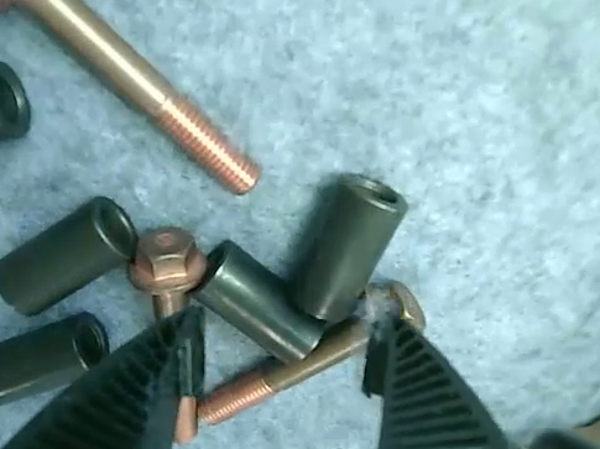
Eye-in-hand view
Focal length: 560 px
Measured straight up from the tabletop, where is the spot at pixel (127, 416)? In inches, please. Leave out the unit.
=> 2.5
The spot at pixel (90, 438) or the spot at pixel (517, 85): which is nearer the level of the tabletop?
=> spot at pixel (517, 85)
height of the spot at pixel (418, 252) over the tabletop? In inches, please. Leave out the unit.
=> 0.0
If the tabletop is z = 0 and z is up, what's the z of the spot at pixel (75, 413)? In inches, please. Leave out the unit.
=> 2.6
